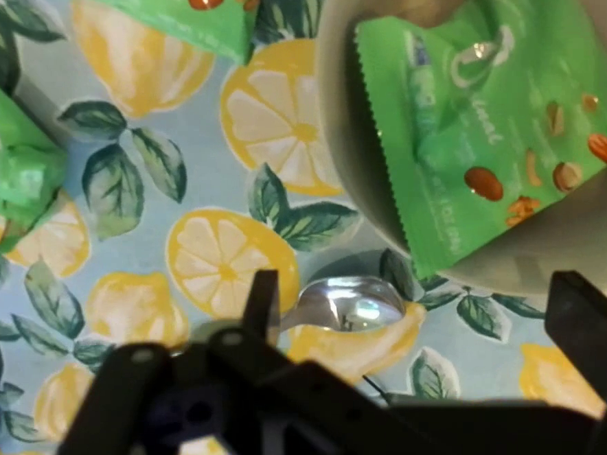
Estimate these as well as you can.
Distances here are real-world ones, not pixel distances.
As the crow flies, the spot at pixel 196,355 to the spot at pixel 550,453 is 0.076 m.
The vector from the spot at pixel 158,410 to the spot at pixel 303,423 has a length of 0.030 m.
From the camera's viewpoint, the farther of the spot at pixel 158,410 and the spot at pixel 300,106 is the spot at pixel 300,106.
